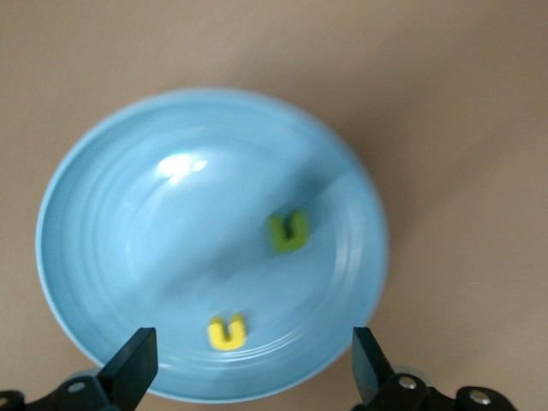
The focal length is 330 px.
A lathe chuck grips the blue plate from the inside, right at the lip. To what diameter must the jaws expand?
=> approx. 18.9 centimetres
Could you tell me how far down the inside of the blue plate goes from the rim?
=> approx. 2.1 centimetres
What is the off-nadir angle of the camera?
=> approx. 17 deg
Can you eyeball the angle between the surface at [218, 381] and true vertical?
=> approx. 57 deg
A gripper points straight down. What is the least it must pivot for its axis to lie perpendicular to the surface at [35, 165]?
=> approx. 0 deg
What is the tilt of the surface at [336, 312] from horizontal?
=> approx. 33 deg
